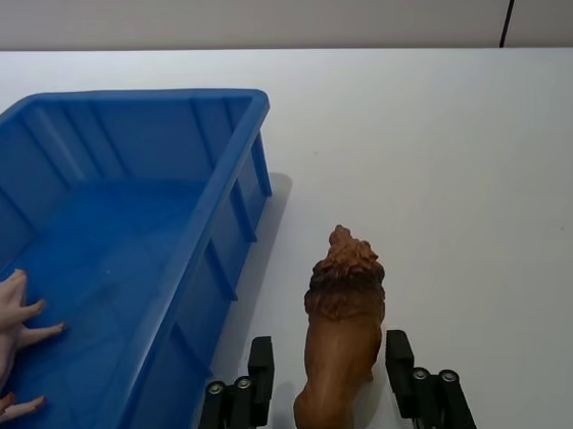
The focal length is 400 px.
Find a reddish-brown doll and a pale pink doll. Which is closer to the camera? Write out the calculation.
Reddish-brown doll: at (342, 327), depth: about 15.7 cm
Pale pink doll: at (13, 327), depth: about 20.6 cm
Comparison: 15.7 < 20.6
Closer: reddish-brown doll
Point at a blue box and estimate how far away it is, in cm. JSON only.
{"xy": [212, 277], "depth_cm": 20.4}
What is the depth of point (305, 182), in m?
0.311
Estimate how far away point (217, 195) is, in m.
0.192
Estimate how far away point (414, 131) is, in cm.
34.5
